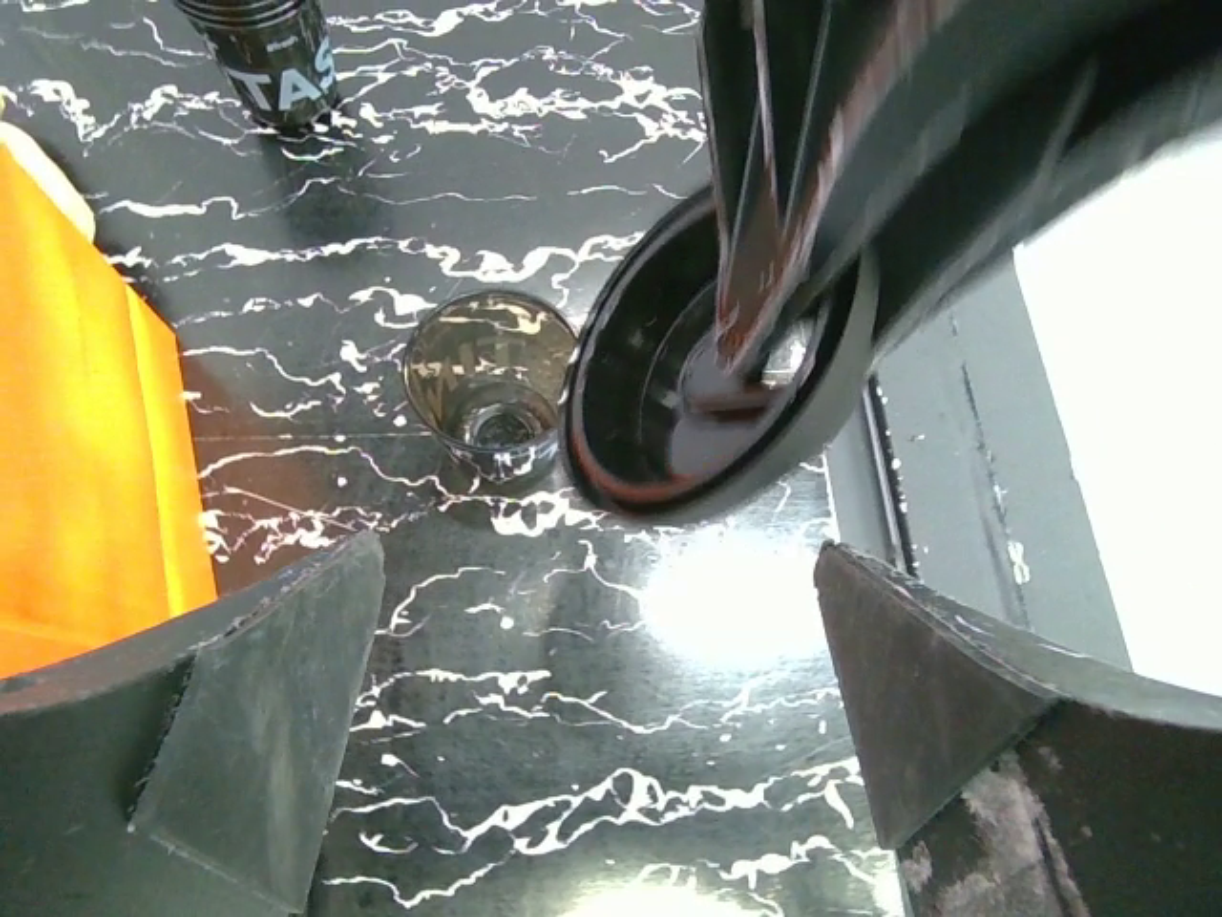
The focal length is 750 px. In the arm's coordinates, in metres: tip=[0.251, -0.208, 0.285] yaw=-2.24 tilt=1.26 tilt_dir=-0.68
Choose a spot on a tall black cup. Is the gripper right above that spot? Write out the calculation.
Tall black cup: pixel (270, 46)
Where the gripper would land: (578, 697)
Offset right in the picture ≈ -0.196 m
Offset up in the picture ≈ 0.355 m
Picture right, in the arm's axes = (cos(yaw), sin(yaw)) = (cos(-2.24), sin(-2.24)) = (-0.620, -0.784)
Picture up, in the arm's axes = (-sin(yaw), cos(yaw)) = (0.784, -0.620)
Move = offset right * picture right + offset up * picture up = -0.196 * (-0.620, -0.784) + 0.355 * (0.784, -0.620) = (0.400, -0.066) m
Goal = tip + move = (0.251, -0.208) + (0.400, -0.066) = (0.651, -0.274) m
Distance to move = sqrt(0.400^2 + (-0.066)^2) = 0.405 m
Lined up (within 0.02 m)? 0.405 >= 0.02, so no
